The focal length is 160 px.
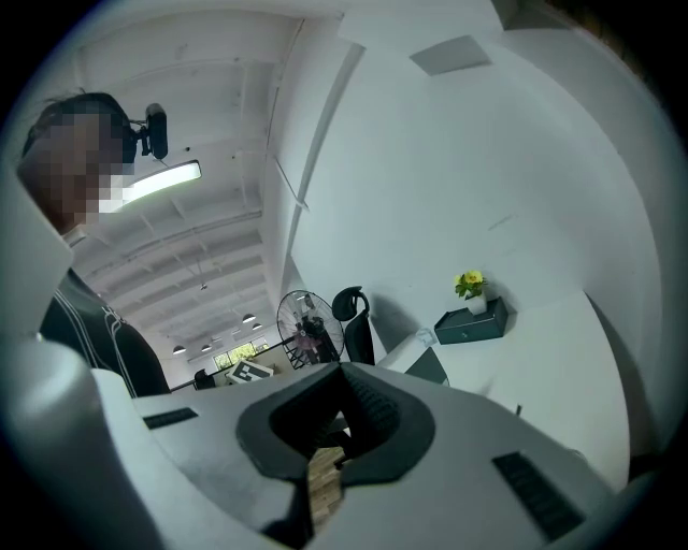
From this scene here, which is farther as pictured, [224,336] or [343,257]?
[224,336]

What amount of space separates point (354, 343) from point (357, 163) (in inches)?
34.97

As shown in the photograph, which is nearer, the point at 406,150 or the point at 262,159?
the point at 406,150

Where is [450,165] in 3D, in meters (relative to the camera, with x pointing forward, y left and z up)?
(0.432, -0.363, 0.378)

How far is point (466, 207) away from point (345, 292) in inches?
24.28

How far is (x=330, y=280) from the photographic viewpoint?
1.471 m

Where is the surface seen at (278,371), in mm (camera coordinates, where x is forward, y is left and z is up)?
(2411, 1106, -1600)

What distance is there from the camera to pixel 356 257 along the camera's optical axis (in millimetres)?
1040

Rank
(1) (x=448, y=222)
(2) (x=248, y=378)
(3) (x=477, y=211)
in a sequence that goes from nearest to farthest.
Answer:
1. (2) (x=248, y=378)
2. (3) (x=477, y=211)
3. (1) (x=448, y=222)

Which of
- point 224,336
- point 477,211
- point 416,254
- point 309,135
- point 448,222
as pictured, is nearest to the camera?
point 477,211

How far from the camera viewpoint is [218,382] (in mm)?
1855

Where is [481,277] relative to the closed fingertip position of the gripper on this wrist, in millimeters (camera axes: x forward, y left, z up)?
(317, -437, 50)

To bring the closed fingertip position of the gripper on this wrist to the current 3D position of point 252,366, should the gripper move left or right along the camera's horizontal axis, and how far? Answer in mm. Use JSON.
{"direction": "left", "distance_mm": 134}

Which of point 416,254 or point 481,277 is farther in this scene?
point 416,254

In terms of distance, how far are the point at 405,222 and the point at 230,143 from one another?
2.320 meters

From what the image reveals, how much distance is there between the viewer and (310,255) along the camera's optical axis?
167.3 cm

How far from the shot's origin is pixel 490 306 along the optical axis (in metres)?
0.429

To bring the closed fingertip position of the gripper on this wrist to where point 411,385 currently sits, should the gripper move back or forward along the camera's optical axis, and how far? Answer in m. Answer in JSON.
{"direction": "back", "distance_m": 0.033}

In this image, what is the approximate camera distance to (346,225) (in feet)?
3.324

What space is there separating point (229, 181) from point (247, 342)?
591.9 centimetres

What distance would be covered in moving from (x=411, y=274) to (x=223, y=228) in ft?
11.702

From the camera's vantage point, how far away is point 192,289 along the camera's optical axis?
344.9 cm

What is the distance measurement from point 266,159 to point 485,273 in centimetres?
251.9

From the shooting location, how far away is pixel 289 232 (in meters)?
1.801

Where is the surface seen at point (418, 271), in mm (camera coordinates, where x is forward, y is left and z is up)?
(694, -335, 24)

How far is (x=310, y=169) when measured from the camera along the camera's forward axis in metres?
1.113

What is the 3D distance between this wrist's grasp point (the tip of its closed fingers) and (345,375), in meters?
0.017
